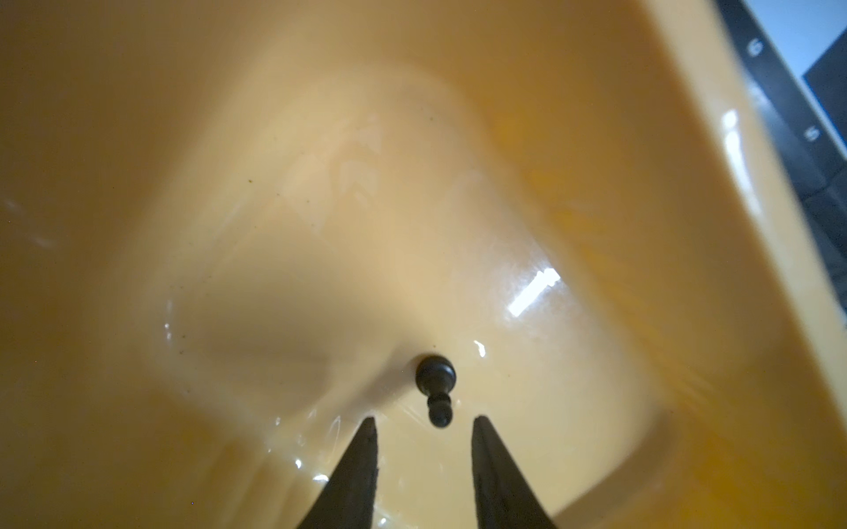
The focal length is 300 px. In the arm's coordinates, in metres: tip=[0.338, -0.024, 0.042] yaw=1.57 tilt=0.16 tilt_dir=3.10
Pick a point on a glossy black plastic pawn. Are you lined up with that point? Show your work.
Glossy black plastic pawn: pixel (436, 373)
Going straight down, the gripper lands at: (421, 396)
Offset right in the image: about 0.007 m
Offset up in the image: about 0.007 m
Image right, in the arm's axes = (cos(yaw), sin(yaw)) = (cos(1.57), sin(1.57)) = (0.001, 1.000)
Image up, in the arm's axes = (-sin(yaw), cos(yaw)) = (-1.000, 0.001)
Move = offset right * image right + offset up * image up = 0.007 * (0.001, 1.000) + 0.007 * (-1.000, 0.001) = (-0.007, 0.007) m
Goal = tip + move = (0.338, -0.024) + (-0.007, 0.007) = (0.331, -0.017) m
Distance to move = sqrt((-0.007)^2 + 0.007^2) = 0.010 m
Lined up (within 0.02 m)? 0.010 < 0.02, so yes
